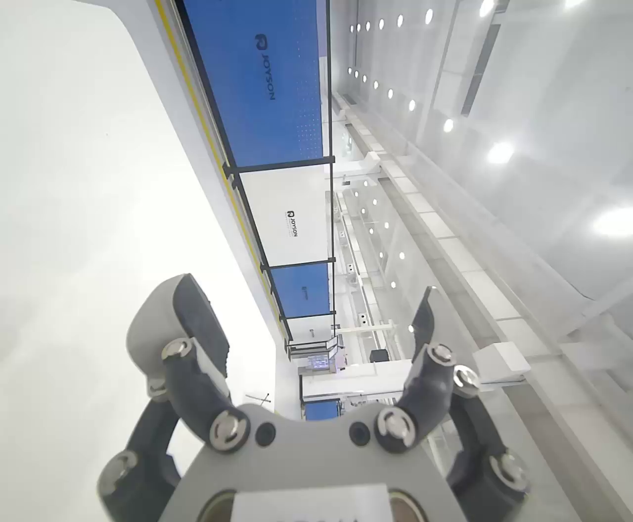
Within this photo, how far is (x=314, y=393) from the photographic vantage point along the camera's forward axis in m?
3.58

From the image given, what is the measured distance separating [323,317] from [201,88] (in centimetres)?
312.7

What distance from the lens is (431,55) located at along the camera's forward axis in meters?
3.44

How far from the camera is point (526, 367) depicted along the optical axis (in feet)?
7.67

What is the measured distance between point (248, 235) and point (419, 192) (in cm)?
362.7

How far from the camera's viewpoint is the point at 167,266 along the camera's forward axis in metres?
0.33

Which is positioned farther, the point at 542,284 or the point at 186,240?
the point at 542,284

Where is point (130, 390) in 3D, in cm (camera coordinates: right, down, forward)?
(-19.7, 12.6, 24.1)

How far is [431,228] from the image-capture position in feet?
12.75

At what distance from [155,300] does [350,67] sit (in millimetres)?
8402

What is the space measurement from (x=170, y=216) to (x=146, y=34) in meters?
1.69

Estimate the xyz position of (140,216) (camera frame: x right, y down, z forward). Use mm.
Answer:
(-216, -73, 283)

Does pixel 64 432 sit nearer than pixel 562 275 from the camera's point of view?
Yes

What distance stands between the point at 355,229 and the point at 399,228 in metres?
1.51

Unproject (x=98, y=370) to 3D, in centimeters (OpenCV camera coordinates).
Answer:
(-20.1, 9.0, 20.6)

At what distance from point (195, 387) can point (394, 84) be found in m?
6.26

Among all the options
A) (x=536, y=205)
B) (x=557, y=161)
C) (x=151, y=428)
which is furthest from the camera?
(x=536, y=205)

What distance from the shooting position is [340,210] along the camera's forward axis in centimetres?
637.3

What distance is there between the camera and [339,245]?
609.0 cm

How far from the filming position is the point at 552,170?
216.6 cm

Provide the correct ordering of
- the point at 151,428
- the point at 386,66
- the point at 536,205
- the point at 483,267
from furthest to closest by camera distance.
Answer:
the point at 386,66
the point at 483,267
the point at 536,205
the point at 151,428

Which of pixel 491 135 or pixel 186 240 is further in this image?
pixel 491 135

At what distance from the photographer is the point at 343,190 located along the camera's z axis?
6.47 m
